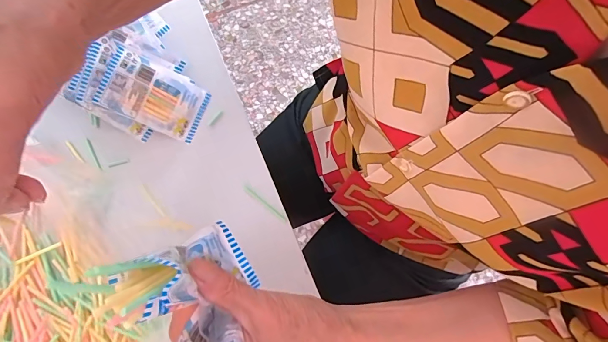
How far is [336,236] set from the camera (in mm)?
561

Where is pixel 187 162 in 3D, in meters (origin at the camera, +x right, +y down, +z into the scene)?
(-0.128, -0.009, 0.383)

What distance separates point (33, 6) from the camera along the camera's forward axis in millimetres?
162

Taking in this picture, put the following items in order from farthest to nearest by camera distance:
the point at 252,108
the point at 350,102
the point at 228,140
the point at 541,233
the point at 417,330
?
the point at 252,108 > the point at 228,140 > the point at 350,102 > the point at 417,330 > the point at 541,233

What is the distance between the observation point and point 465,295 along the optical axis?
295 mm

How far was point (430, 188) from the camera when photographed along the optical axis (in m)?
0.265

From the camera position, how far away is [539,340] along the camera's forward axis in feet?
0.859

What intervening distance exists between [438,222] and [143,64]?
0.330 m

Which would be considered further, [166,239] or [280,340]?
[166,239]

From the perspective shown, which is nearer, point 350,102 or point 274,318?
point 274,318

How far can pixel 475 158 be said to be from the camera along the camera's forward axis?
227 mm

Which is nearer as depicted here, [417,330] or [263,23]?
[417,330]

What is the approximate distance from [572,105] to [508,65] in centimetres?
3.7

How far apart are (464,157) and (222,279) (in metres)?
0.177

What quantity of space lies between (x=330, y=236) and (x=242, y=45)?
2.863 ft

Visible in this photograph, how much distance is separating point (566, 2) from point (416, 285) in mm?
412

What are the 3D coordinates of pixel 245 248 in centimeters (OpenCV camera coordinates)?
(-6.3, 8.3, 37.3)

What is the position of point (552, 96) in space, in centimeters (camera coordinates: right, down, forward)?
(12.8, -3.9, 18.0)

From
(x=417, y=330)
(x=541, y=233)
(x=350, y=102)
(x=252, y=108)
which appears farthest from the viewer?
(x=252, y=108)

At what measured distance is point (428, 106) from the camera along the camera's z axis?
0.788 ft

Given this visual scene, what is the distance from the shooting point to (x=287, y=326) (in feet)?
0.744

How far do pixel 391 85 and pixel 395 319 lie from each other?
17.8 cm

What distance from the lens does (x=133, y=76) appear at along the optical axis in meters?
0.359
